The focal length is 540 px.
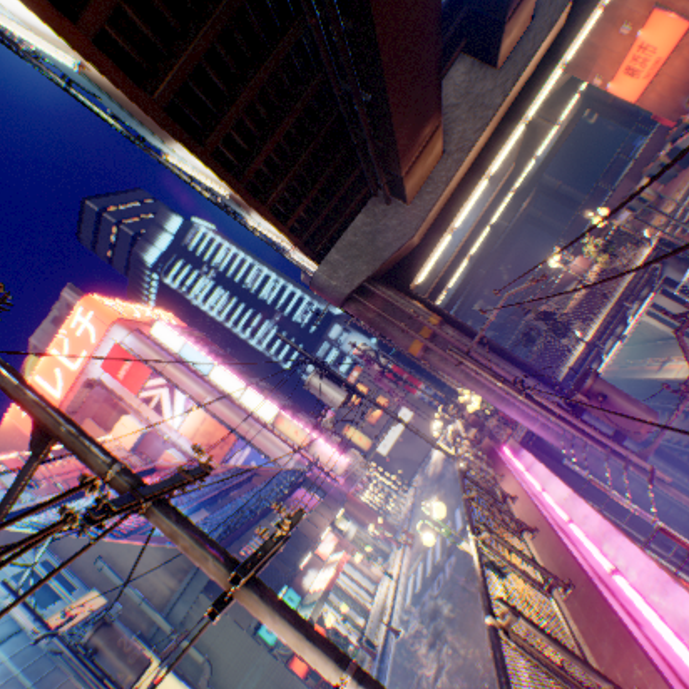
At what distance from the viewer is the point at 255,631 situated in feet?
66.0

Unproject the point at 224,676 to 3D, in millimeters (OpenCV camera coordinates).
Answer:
(-4455, 12040, 20010)

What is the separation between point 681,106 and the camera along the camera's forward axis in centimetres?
2663

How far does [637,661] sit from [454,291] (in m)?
49.8

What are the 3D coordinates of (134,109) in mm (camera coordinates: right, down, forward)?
(-3242, -3626, 7811)

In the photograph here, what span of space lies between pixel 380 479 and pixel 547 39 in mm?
41911

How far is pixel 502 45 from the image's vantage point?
16992 millimetres

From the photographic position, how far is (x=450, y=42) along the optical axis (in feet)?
56.7

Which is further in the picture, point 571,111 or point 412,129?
point 571,111

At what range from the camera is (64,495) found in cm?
308

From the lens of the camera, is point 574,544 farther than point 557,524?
No

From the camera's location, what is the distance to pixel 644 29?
23.1 metres

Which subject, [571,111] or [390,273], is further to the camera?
[571,111]

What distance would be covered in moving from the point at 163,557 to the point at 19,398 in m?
18.5

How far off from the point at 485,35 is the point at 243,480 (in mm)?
28410

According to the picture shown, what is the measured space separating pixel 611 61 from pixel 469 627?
26.2 meters

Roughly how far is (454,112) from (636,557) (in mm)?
15069

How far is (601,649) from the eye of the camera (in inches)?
223

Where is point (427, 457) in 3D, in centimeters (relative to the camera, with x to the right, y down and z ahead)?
(906, 1250, 6207)

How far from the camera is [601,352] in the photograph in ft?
76.5

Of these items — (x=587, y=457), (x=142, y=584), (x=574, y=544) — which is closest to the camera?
(x=574, y=544)

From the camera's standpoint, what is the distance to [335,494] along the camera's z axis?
1436 inches

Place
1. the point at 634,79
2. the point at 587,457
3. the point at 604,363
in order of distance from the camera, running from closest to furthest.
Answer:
the point at 587,457 < the point at 604,363 < the point at 634,79
